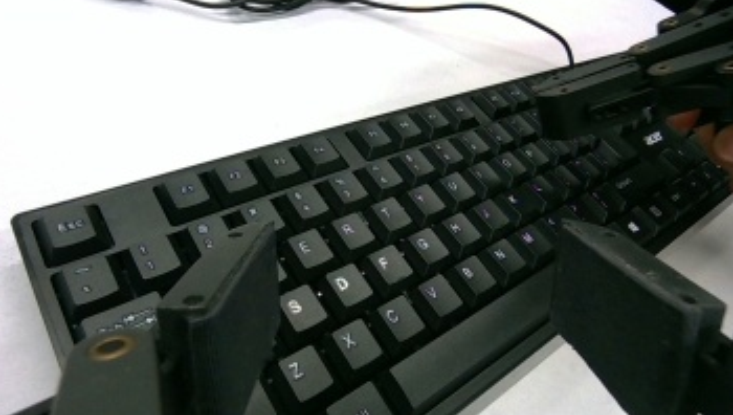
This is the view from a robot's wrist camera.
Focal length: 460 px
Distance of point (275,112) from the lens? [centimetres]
24.0 cm
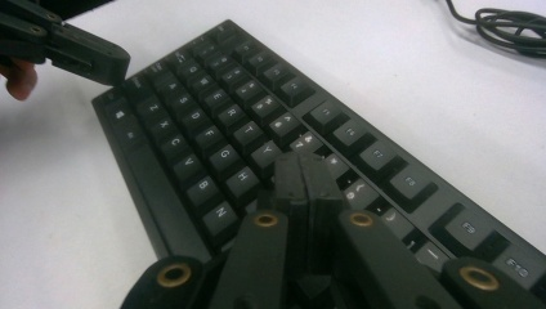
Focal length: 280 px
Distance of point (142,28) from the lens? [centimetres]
28.6 cm
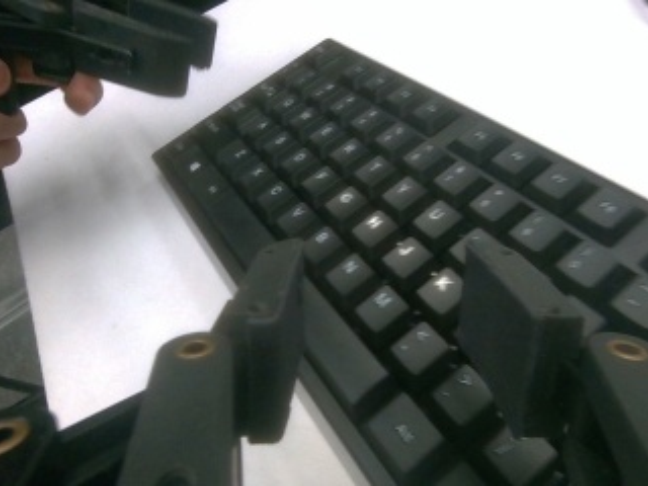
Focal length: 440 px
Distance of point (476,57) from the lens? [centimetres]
24.9 cm
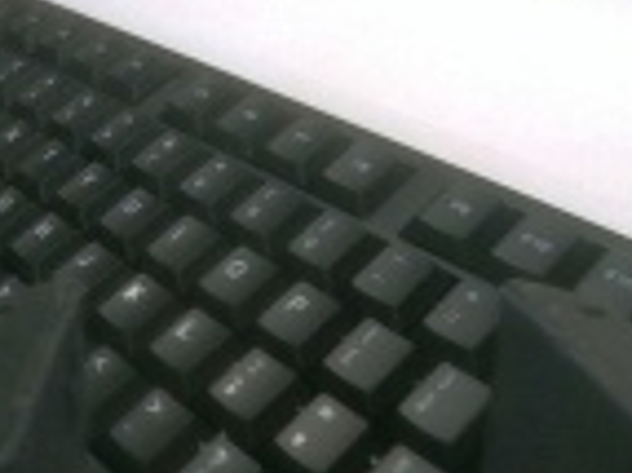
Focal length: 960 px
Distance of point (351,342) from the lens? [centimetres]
19.2 cm
